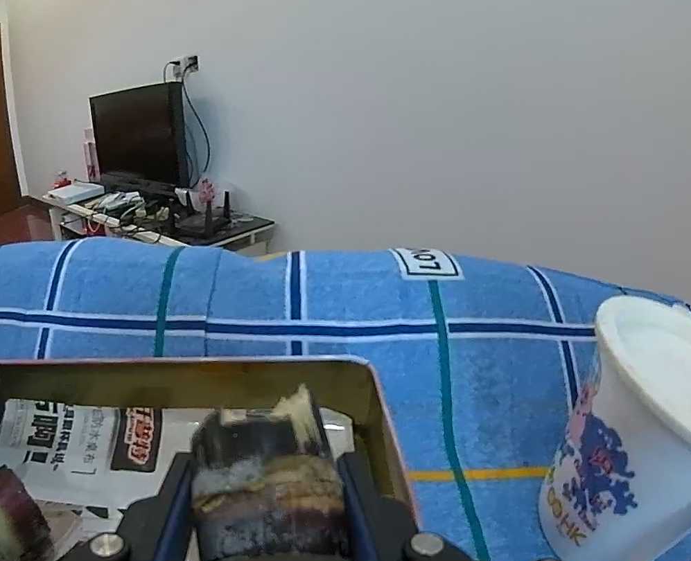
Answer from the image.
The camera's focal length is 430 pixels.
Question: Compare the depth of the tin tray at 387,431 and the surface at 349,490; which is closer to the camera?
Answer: the surface at 349,490

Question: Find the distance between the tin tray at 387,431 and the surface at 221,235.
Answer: 133.5 centimetres

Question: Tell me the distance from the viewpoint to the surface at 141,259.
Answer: 23.7 centimetres

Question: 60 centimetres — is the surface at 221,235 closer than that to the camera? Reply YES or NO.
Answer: NO

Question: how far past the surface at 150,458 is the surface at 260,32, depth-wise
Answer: 112.5 centimetres

